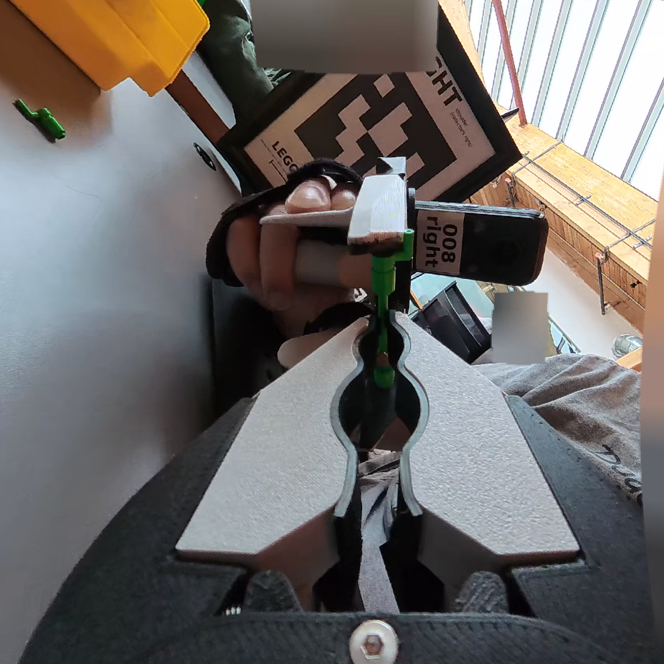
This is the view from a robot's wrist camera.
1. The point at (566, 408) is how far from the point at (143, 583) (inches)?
It comes to 13.2 in.
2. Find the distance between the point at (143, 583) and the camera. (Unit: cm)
The camera is 6.3 cm from the point at (143, 583).
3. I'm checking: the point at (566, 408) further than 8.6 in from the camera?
yep
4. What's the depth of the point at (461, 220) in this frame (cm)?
Around 25.0 cm.
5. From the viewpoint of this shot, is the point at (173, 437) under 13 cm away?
nope
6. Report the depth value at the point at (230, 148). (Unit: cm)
I'd estimate 57.6 cm.
